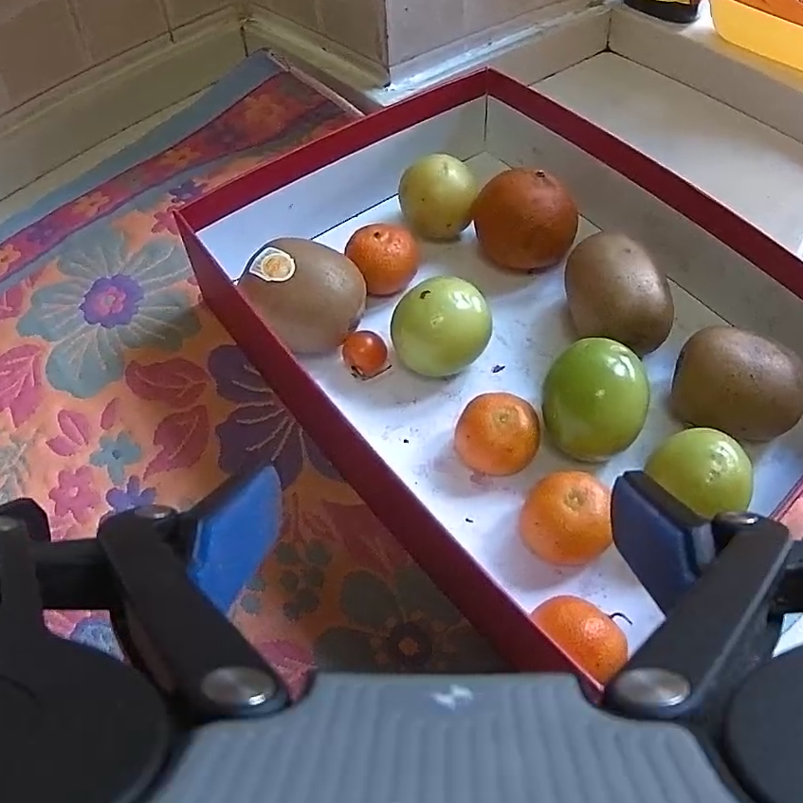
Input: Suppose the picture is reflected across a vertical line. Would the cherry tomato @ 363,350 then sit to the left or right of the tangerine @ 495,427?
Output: right
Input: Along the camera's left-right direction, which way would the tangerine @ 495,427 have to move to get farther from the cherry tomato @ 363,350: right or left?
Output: right
